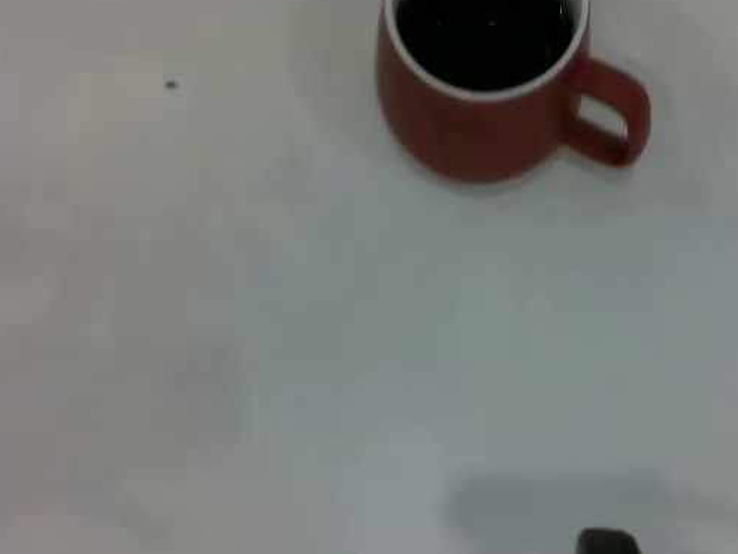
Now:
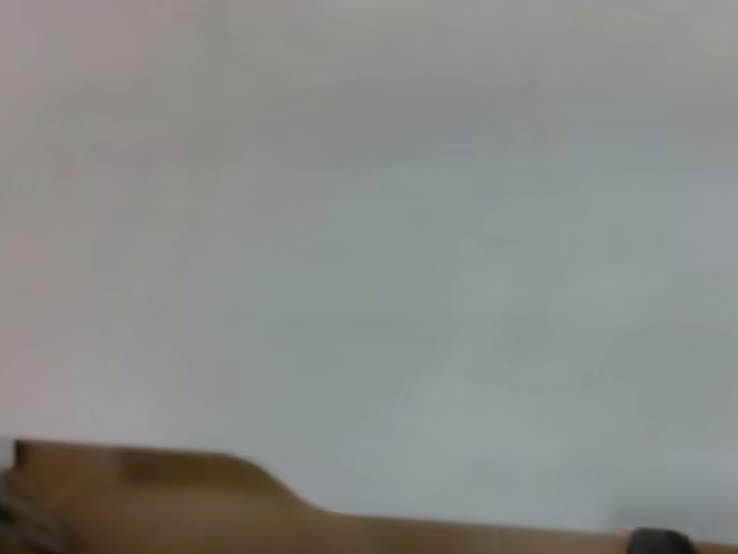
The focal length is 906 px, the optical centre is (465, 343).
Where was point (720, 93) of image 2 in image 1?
[704, 412]
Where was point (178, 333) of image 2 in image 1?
[48, 470]
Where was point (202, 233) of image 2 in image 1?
[115, 366]
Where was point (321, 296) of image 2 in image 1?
[221, 482]
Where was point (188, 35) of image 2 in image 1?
[178, 143]
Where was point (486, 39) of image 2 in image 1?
[488, 267]
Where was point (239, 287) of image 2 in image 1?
[134, 441]
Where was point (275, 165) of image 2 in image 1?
[222, 319]
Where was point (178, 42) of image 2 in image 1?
[163, 147]
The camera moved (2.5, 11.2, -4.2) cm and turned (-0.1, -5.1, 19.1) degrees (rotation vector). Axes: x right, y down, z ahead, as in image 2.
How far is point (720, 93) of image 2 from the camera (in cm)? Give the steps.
In image 1: (704, 412)
Lens distortion: small
With the camera's turn undone = (704, 412) rotated by (0.1, 5.1, -19.1) degrees = (801, 314)
Shift in y = 314 - 93 = 221 px
Pixels from centre = 314 - 343 = -29 px
Depth = (focal length * move down - pixels from centre * move ahead) / shift = (906 * 11.2 - (-29) * (-4.2)) / 221 = (10147.2 - 121.8) / 221 = 10025.4 / 221 = 45.4 cm
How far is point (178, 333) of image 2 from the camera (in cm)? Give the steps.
In image 1: (48, 470)
Lens distortion: small
With the camera's turn undone = (48, 470) rotated by (0.1, 5.1, -19.1) degrees = (202, 576)
Shift in y = 576 - 333 = 243 px
Pixels from centre = 576 - 343 = 233 px
Depth = (focal length * move down - pixels from centre * move ahead) / shift = (906 * 11.2 - 233 * (-4.2)) / 243 = (10147.2 - (-978.6)) / 243 = 11125.8 / 243 = 45.8 cm
